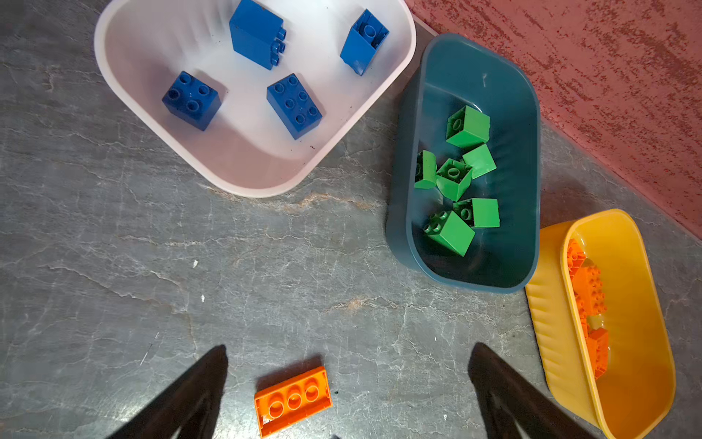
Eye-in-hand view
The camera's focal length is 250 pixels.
Would the teal container at (464, 75) be on the right or left hand side of a person facing the camera head-on?
Answer: left
If you read the photo like a line of English text, does the white container at (157, 38) come before or after the middle?
Answer: before
A person faces the camera. To push the dark blue lego at (289, 98) toward the green lego at (447, 229), which way should they slide it, their left or right?
Answer: left
To fix the centring error on the teal container at (464, 75), should the camera be rotated left or right?
Answer: right
